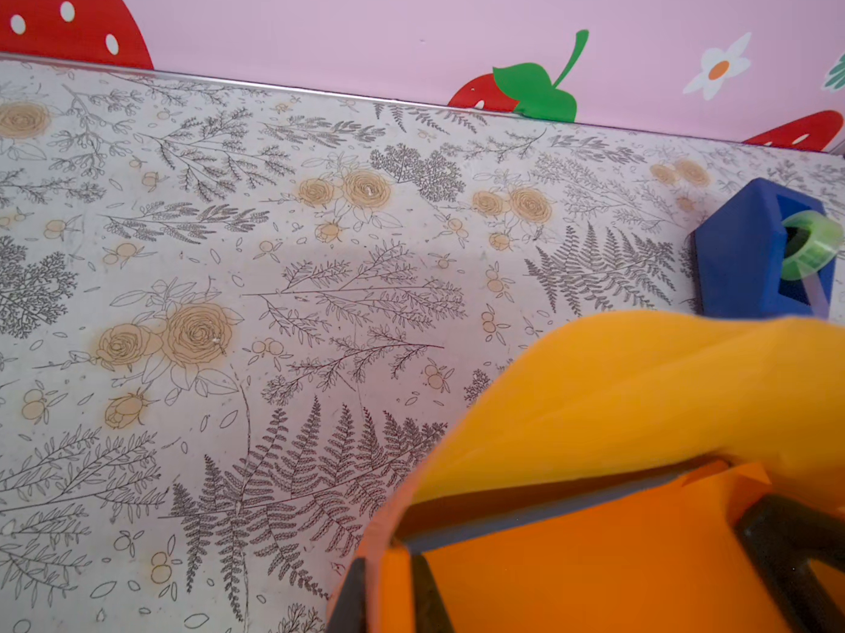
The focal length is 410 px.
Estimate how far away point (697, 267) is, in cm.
36.9
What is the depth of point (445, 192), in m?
0.352
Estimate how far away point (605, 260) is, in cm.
35.2
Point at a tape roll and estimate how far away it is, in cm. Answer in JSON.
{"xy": [809, 243], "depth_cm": 29.1}
